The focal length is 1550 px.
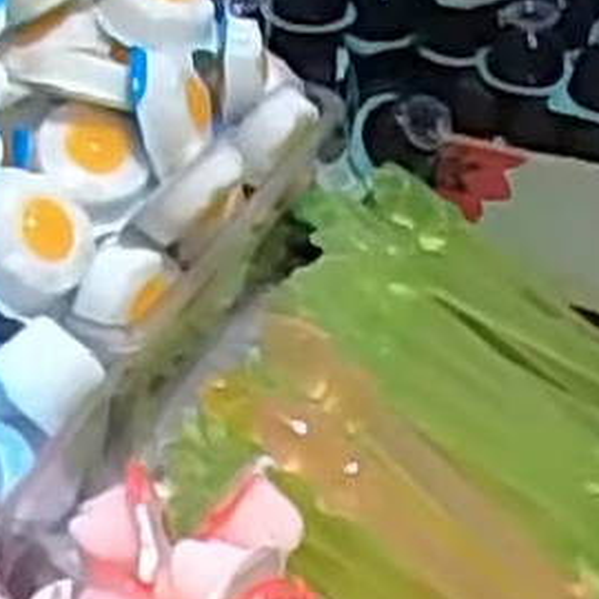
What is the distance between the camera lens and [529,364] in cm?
88.9

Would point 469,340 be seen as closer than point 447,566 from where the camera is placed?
No

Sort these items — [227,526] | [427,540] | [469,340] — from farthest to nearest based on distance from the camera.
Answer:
[469,340] > [427,540] > [227,526]

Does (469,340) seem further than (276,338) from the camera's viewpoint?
Yes

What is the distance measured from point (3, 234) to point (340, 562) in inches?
9.49

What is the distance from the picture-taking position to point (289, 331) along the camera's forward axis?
0.790m

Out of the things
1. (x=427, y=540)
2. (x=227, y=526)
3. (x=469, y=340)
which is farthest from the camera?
(x=469, y=340)

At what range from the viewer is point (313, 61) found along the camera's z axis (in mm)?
931

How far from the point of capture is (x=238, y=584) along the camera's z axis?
65.1cm

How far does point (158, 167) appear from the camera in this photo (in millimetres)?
767

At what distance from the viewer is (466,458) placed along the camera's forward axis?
819mm

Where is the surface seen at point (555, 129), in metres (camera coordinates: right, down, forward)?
(0.154, -0.102, 0.921)

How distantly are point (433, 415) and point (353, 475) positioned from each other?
84mm

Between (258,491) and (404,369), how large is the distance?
15.4 cm

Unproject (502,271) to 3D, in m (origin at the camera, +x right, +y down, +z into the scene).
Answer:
(0.123, -0.017, 0.940)

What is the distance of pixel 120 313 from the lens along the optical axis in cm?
72.4

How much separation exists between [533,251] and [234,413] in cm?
29.3

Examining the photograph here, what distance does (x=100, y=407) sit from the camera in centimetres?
71.4

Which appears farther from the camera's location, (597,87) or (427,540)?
(597,87)

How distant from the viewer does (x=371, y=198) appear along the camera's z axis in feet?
3.062

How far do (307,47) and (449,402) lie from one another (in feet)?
0.799

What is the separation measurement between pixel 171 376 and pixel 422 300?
0.148 m

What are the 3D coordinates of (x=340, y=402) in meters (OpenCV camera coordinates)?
(0.021, 0.051, 0.784)
